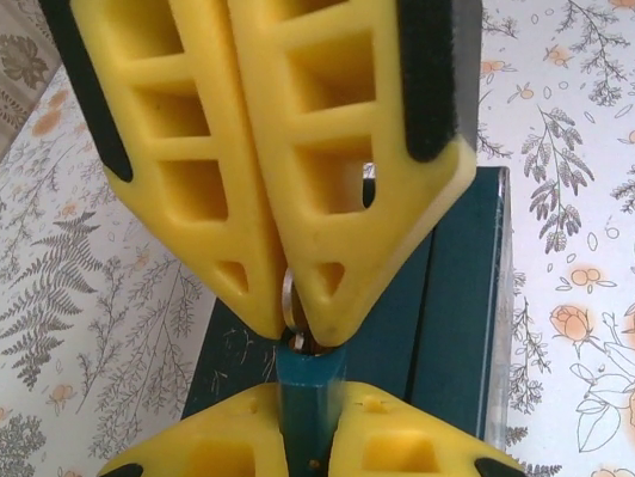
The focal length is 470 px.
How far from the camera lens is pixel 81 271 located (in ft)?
1.237

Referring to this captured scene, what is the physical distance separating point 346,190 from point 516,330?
21.2cm

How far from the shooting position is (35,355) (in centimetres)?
34.4

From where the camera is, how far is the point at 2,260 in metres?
0.420

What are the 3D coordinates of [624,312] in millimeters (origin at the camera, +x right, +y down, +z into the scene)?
(153, 37, 240)

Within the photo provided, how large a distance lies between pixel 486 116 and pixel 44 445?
14.79 inches

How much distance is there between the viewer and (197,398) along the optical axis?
0.142 m

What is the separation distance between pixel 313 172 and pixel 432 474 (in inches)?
1.68

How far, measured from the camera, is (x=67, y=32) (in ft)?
0.206

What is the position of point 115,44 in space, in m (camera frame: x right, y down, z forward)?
(-0.028, -0.027, 0.064)

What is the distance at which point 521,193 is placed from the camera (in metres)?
0.293

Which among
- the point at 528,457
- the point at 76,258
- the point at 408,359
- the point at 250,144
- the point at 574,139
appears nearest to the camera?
the point at 250,144

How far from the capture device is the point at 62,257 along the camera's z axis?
0.394 meters

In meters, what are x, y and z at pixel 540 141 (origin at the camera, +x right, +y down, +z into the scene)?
(0.143, -0.062, 0.308)

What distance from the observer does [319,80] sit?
0.064 metres

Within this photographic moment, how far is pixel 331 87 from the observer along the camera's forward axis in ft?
0.219

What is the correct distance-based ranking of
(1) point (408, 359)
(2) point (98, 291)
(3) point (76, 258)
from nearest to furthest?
1. (1) point (408, 359)
2. (2) point (98, 291)
3. (3) point (76, 258)

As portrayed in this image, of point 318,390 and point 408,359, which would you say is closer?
point 318,390

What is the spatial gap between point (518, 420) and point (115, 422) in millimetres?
239

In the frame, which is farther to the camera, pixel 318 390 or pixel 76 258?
pixel 76 258

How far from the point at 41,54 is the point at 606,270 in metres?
0.703

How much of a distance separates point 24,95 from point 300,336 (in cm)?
67.7

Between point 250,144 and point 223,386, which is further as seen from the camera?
point 223,386
